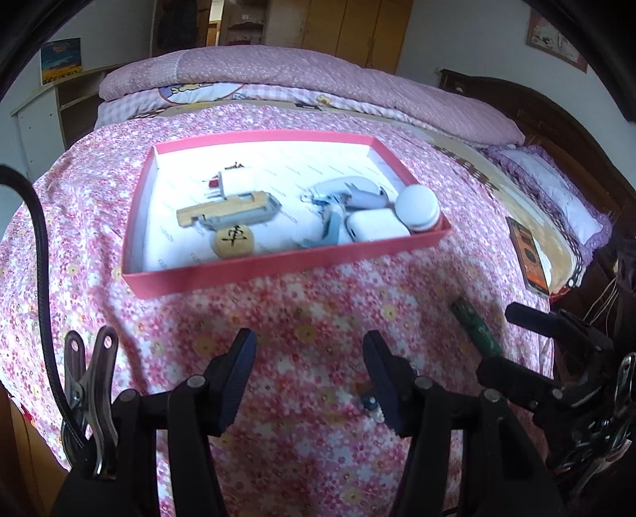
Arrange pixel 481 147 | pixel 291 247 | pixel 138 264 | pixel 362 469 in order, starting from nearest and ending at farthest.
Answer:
pixel 362 469, pixel 138 264, pixel 291 247, pixel 481 147

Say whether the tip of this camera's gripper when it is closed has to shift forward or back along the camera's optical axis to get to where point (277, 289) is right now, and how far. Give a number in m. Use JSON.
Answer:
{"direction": "forward", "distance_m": 0.042}

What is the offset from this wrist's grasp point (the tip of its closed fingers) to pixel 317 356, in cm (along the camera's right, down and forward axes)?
(0.7, 2.0, 2.0)

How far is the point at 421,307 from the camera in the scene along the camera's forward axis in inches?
7.42

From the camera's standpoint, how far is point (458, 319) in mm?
192

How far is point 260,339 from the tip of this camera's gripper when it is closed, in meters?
0.037

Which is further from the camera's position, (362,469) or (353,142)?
(353,142)

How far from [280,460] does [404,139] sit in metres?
0.641

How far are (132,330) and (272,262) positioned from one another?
11.1cm

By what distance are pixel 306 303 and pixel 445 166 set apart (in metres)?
0.477

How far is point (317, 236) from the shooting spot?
0.206 meters

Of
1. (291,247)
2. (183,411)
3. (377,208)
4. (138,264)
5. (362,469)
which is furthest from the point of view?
(377,208)

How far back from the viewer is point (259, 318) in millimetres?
159

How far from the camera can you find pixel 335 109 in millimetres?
680

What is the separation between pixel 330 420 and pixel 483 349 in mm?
155

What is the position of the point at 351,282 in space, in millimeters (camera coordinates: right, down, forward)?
(34, 9, 188)

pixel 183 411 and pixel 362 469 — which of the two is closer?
pixel 183 411

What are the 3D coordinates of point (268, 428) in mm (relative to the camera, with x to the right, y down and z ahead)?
(-23, 91, 120)

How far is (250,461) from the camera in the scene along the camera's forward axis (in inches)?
4.19

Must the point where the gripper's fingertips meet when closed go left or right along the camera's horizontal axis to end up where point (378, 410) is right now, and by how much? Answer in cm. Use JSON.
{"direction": "right", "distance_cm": 4.5}

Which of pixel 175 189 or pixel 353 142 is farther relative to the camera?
pixel 353 142

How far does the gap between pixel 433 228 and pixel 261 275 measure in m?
0.157

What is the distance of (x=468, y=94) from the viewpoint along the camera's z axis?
1.261 meters

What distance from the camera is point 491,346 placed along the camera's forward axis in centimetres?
17.0

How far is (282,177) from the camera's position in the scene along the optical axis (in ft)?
0.791

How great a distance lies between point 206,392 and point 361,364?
0.111 m

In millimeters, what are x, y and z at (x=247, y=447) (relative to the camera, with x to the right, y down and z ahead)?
(-34, 101, 111)
